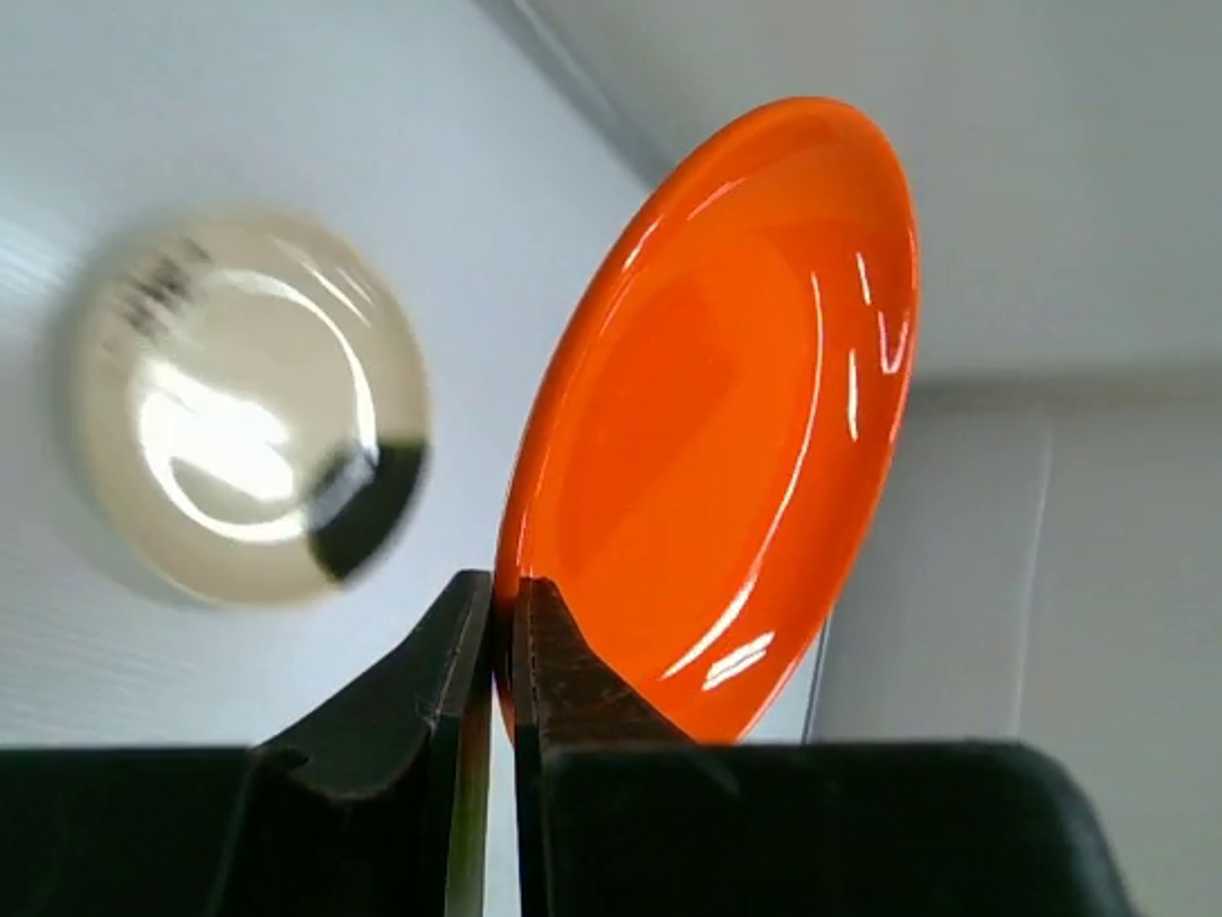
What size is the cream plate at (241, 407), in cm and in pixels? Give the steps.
True size ~ 15.1 cm
Edge pixels: (229, 207), (260, 604)
Size in the image = sqrt((260 - 229)**2 + (604 - 207)**2) = 398 px
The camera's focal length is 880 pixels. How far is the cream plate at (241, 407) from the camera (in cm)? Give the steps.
Depth = focal length * true size / size in the image = 880 * 15.1 / 398 = 33.4 cm
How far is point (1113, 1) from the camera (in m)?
0.38
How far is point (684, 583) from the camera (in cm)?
19.2
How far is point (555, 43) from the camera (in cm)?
46.4
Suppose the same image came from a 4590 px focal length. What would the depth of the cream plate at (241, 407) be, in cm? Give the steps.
Depth = focal length * true size / size in the image = 4590 * 15.1 / 398 = 174.1 cm
